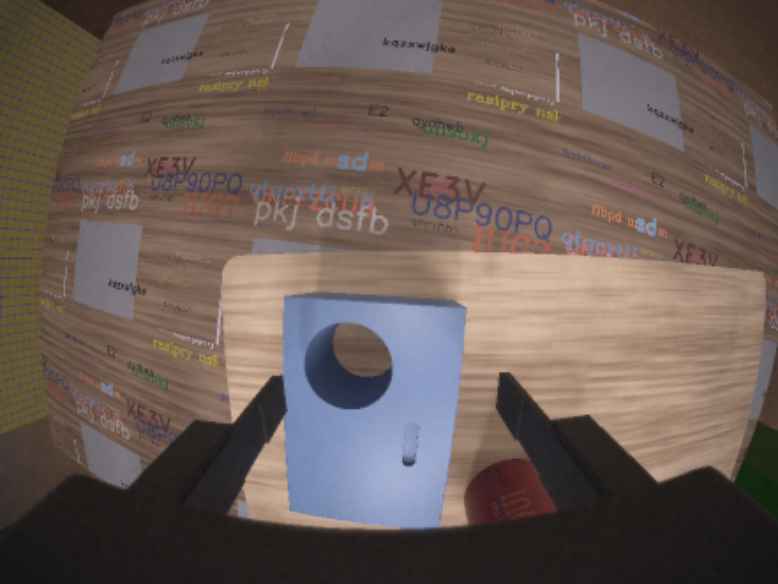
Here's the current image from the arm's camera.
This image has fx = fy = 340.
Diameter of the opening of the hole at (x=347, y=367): 4cm
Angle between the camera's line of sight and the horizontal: 85 degrees
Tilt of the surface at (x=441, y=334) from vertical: 90 degrees
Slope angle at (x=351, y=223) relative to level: 0 degrees
